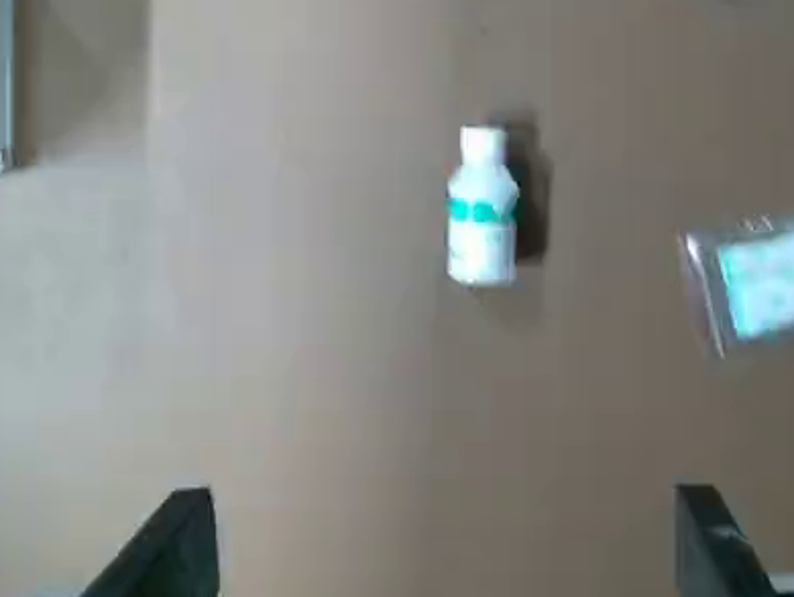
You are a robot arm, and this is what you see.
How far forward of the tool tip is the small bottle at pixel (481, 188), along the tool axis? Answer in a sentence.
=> The forward distance from the fingertips along the approach axis to the small bottle at pixel (481, 188) is 13.9 in.
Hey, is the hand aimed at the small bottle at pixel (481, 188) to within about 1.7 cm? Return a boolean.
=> False
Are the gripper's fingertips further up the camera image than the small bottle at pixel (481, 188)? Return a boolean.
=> False.
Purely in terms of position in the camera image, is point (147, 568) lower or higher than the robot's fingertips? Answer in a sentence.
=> In the camera image, point (147, 568) appears lower than the robot's fingertips.
